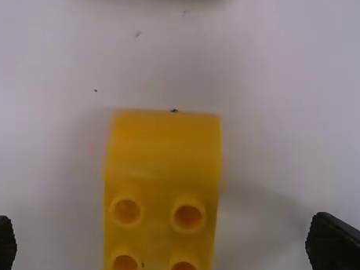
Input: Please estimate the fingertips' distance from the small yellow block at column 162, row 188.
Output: about 2.2 cm
